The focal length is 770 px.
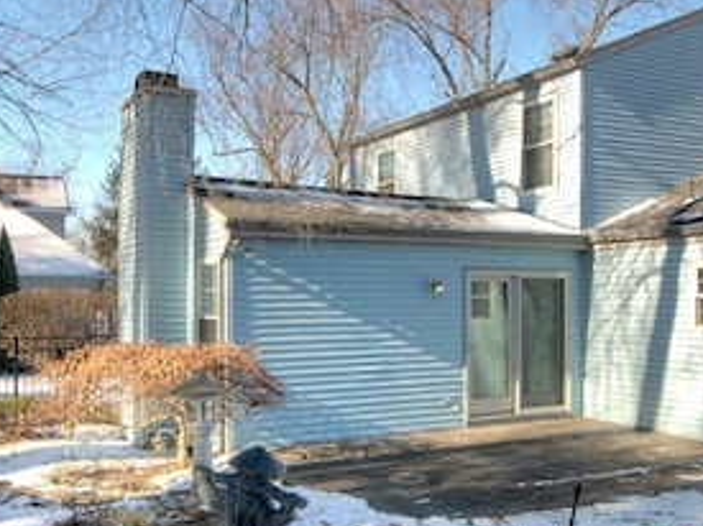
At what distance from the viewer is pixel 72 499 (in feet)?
21.5

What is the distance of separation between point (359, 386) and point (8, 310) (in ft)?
42.1

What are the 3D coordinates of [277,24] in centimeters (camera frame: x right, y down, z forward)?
(-73, -237, 770)

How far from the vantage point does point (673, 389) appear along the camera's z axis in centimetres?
1031

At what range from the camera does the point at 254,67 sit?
8965mm

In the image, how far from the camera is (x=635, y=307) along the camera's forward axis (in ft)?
35.6

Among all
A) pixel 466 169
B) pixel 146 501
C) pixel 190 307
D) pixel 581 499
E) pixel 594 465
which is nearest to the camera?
pixel 146 501

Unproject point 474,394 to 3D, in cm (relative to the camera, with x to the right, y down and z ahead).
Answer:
(174, 186, 1083)

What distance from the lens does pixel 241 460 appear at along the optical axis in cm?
391

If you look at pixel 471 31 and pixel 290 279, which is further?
pixel 471 31

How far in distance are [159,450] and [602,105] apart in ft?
26.5

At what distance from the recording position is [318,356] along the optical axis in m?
9.62

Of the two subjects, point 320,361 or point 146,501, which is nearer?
point 146,501

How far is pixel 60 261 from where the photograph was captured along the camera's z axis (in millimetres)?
24683

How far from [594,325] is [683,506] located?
4.88 m

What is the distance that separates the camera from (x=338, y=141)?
21615 millimetres

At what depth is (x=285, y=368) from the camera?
9410 mm

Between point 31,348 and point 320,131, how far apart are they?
9646 millimetres

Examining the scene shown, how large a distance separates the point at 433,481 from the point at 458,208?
5510mm

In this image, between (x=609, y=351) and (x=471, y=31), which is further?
(x=471, y=31)

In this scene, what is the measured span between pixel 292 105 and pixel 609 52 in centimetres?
897

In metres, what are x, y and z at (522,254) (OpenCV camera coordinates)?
(2.50, -0.13, 11.15)

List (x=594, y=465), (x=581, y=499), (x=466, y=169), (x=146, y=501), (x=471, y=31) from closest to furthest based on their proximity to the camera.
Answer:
(x=146, y=501) < (x=581, y=499) < (x=594, y=465) < (x=466, y=169) < (x=471, y=31)
